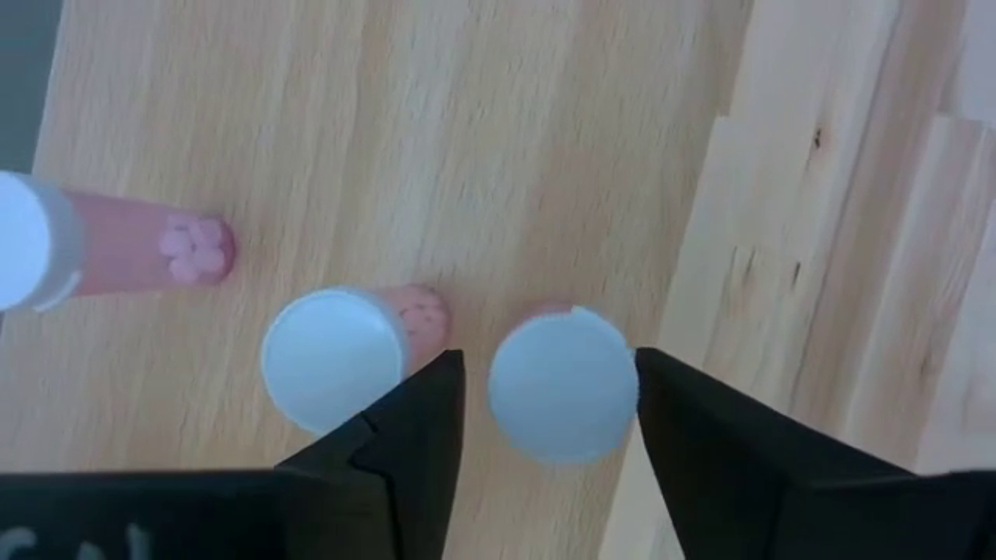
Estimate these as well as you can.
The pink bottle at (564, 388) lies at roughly 0.09 meters from the camera.
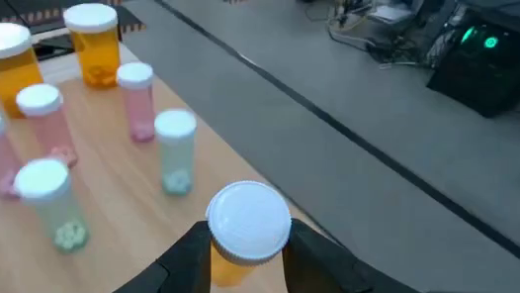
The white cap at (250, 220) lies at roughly 0.10 meters from the camera.
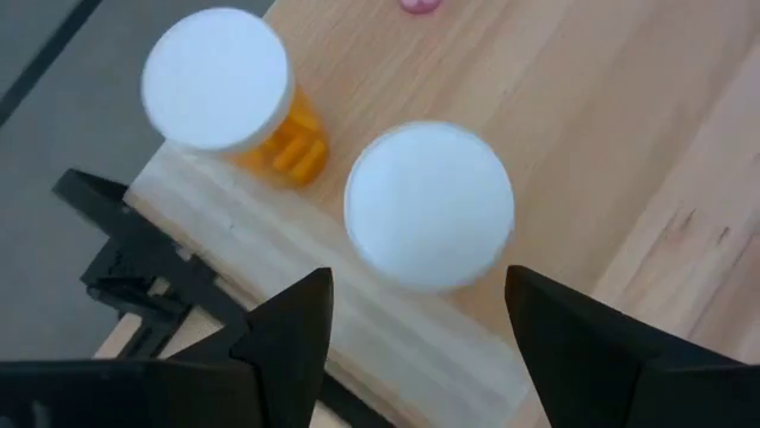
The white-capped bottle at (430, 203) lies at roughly 0.10 meters from the camera.
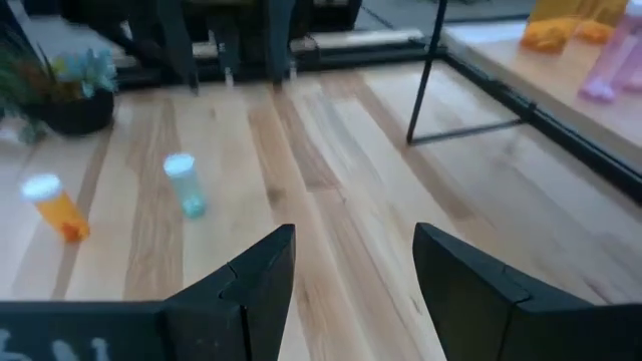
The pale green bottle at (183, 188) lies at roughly 0.30 meters from the camera.
